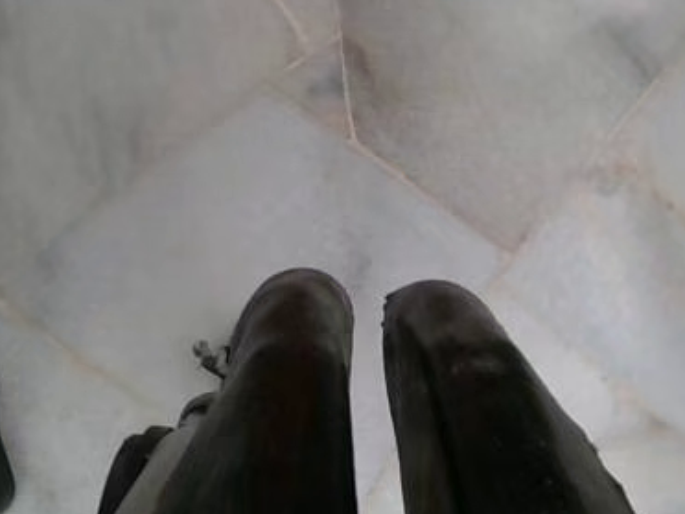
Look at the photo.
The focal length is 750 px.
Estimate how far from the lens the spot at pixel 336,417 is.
65 mm

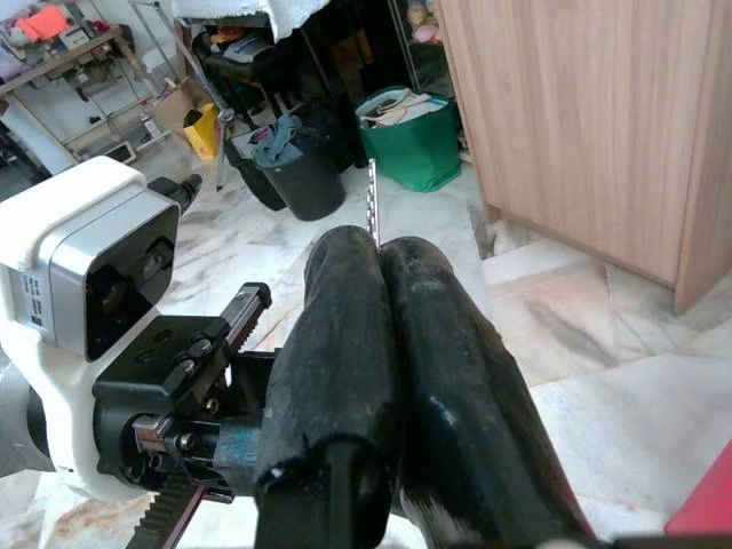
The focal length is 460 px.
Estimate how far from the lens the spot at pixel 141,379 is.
141 mm

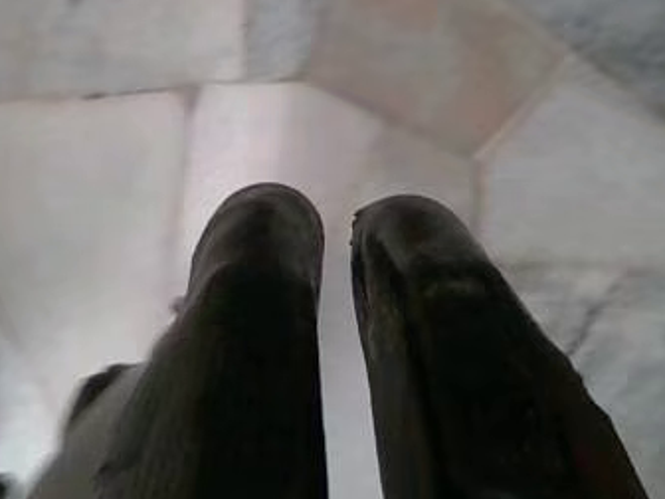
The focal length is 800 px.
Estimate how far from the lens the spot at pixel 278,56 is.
626 mm

